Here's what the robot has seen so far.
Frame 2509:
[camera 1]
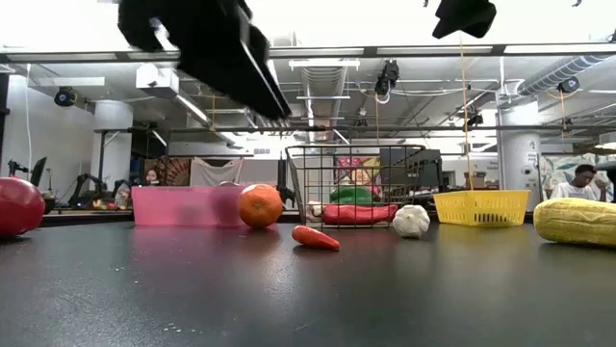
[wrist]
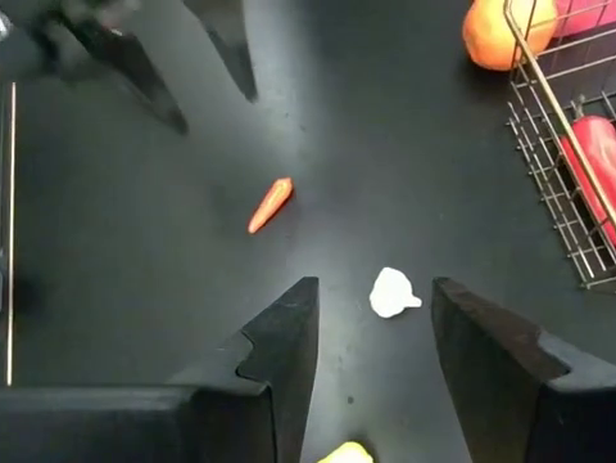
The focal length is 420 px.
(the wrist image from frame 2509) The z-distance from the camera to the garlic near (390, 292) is 30.6 cm.
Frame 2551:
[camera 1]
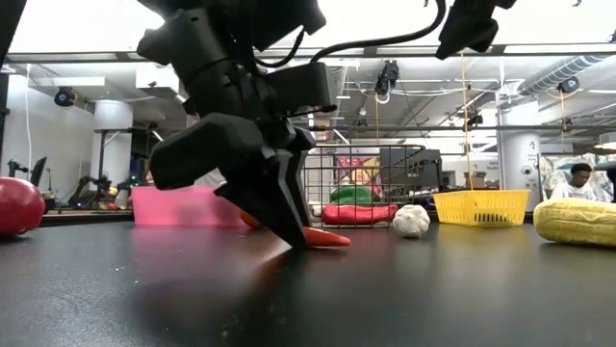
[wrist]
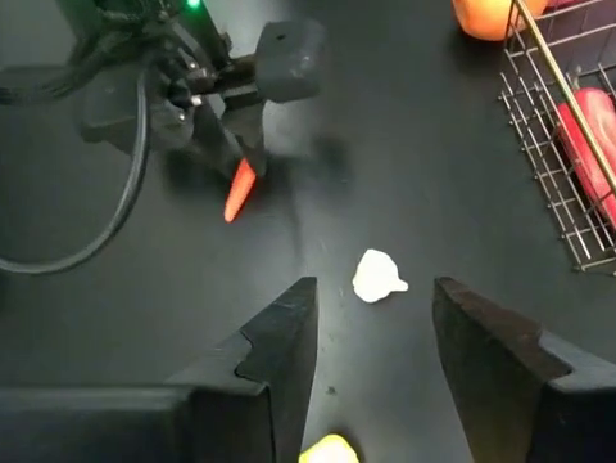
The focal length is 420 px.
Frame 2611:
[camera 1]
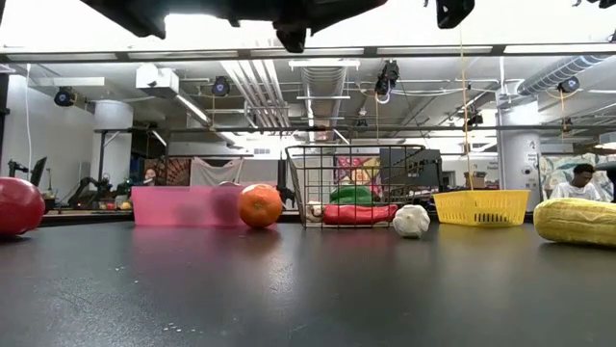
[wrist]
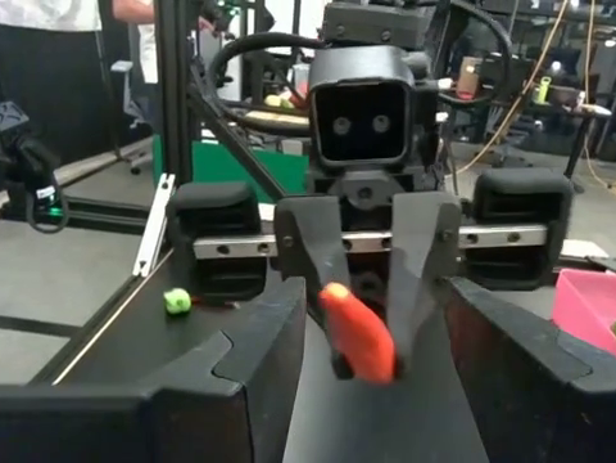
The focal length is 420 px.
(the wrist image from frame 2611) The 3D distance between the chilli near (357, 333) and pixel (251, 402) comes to 6.5 cm.
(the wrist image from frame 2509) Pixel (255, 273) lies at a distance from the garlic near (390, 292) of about 12.0 cm.
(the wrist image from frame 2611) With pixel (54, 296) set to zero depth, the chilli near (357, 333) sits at -180.4 cm.
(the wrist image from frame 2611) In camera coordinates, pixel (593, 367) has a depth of 5.9 cm.
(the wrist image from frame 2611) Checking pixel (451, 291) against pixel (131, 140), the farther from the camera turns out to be pixel (131, 140).
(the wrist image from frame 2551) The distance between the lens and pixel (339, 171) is 34.4 cm.
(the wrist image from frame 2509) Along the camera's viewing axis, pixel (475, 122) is 36.4 cm out.
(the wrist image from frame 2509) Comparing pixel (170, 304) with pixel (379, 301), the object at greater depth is pixel (170, 304).
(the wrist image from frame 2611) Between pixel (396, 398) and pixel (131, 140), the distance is 371.1 cm.
